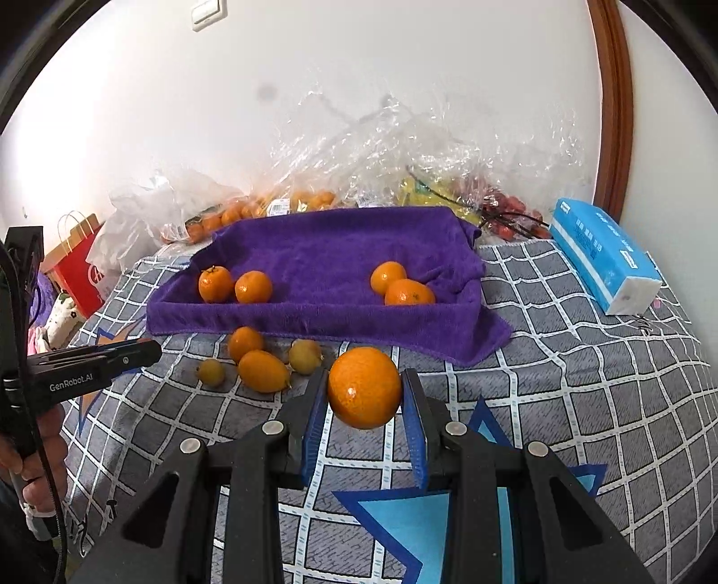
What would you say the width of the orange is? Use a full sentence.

From the image, the width of the orange is estimated at 2.9 centimetres.

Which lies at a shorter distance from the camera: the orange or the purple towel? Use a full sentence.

Out of the orange and the purple towel, closest to the camera is the orange.

